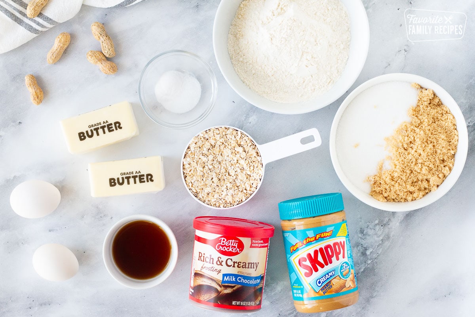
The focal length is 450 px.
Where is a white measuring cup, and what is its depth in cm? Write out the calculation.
Location: (266, 153)
Opposite edges: (183, 183), (319, 135)
Apparent size = √((319 - 183)² + (183 - 135)²) = 144 px
Physical size ≈ 16.2 cm
Distance = focal length · physical size / apparent size = 450 · 16.2 / 144 = 50.6 cm
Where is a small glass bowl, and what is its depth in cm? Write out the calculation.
Location: (183, 66)
Opposite edges: (145, 65), (209, 112)
Apparent size = √((209 - 145)² + (112 - 65)²) = 79 px
Physical size ≈ 9.4 cm
Distance = focal length · physical size / apparent size = 450 · 9.4 / 79 = 53.5 cm
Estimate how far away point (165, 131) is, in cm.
53.3
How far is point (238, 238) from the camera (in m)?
0.454
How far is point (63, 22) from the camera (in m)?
0.530
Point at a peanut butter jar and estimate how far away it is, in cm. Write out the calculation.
Location: (318, 253)
Opposite edges: (309, 195), (328, 310)
Apparent size = √((328 - 309)² + (310 - 195)²) = 117 px
Physical size ≈ 12.0 cm
Distance = focal length · physical size / apparent size = 450 · 12.0 / 117 = 46.2 cm
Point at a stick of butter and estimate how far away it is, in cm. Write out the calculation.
Location: (99, 128)
Opposite edges: (65, 138), (135, 117)
Apparent size = √((135 - 65)² + (138 - 117)²) = 73 px
Physical size ≈ 8.0 cm
Distance = focal length · physical size / apparent size = 450 · 8.0 / 73 = 49.3 cm
